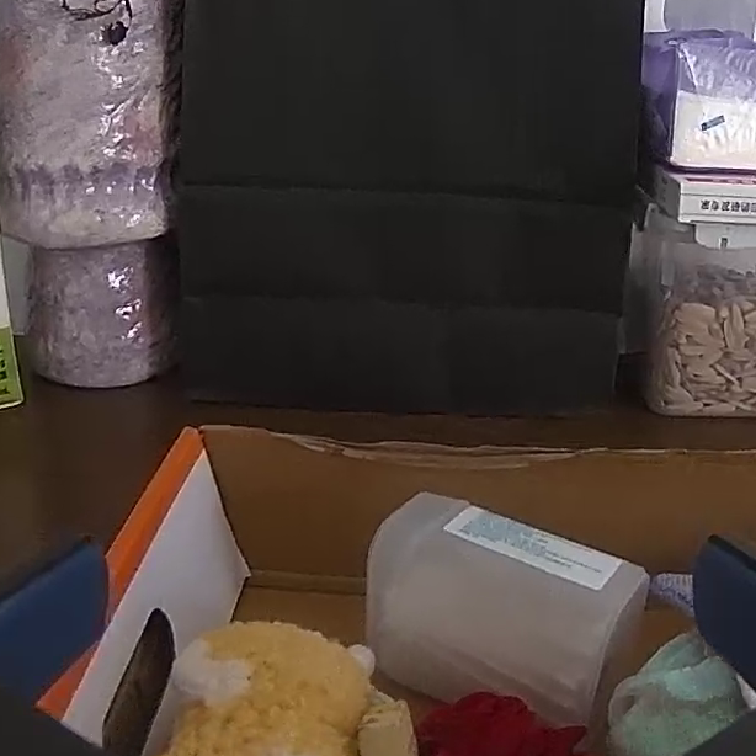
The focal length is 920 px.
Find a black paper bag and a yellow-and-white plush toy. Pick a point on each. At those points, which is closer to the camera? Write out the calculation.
Black paper bag: pixel (410, 30), depth ≈ 47.7 cm
Yellow-and-white plush toy: pixel (281, 708), depth ≈ 21.5 cm
Compare the depths: 21.5 < 47.7
Closer: yellow-and-white plush toy
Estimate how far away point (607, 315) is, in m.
0.510
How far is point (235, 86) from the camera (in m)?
0.488
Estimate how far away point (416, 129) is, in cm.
49.1
